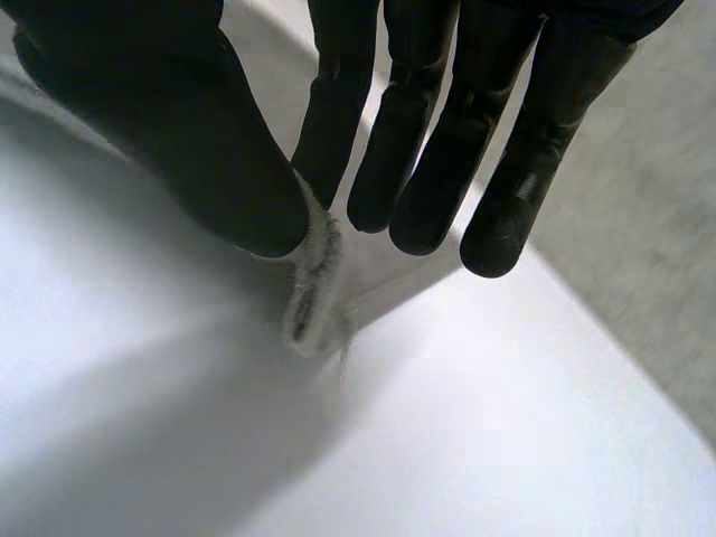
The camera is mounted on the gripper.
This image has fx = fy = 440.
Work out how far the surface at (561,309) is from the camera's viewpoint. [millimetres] I'd estimate 535 mm.
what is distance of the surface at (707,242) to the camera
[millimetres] Estimated at 503 mm.
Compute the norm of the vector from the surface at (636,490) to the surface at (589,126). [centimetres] Around 40.6 cm.
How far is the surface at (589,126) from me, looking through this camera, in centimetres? Approximately 54.4 cm.
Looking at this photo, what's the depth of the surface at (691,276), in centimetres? Looks like 51.9 cm.
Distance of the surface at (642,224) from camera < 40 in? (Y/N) Y
